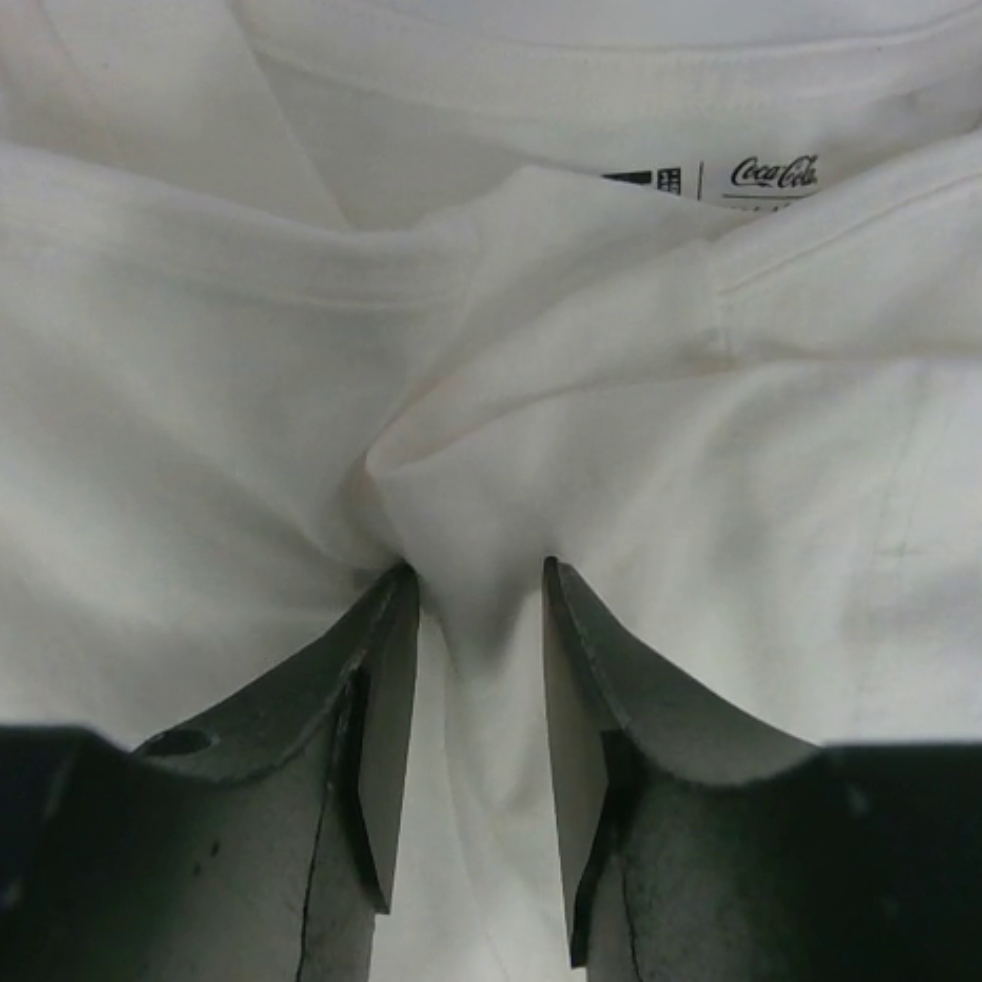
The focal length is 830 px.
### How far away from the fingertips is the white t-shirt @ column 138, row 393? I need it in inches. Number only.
2.5

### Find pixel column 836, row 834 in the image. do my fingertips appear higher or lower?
higher

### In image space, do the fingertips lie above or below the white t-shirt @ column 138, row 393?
below

